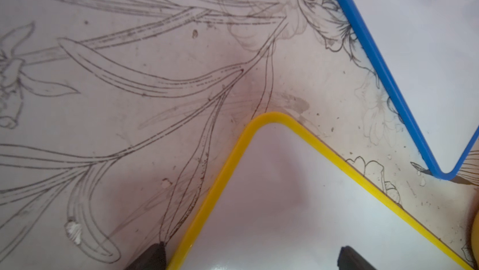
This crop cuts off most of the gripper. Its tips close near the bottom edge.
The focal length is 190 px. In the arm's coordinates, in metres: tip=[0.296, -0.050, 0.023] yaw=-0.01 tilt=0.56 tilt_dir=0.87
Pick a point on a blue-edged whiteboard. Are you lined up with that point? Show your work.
Blue-edged whiteboard: pixel (446, 34)
Where the gripper would land: (244, 242)
Error right in the picture ≈ 0.176 m
Error up in the picture ≈ 0.133 m
Picture right, in the arm's axes = (cos(yaw), sin(yaw)) = (cos(-0.01), sin(-0.01)) = (1.000, -0.010)
Picture up, in the arm's axes = (-sin(yaw), cos(yaw)) = (0.010, 1.000)
Move = error right × picture right + error up × picture up = 0.176 × (1.000, -0.010) + 0.133 × (0.010, 1.000) = (0.177, 0.131) m
Goal = tip + move = (0.296, -0.050) + (0.177, 0.131) = (0.473, 0.081) m
Length of the move = √(0.177² + 0.131²) = 0.220 m
Lined up (within 0.02 m)? 0.220 ≥ 0.02, so no
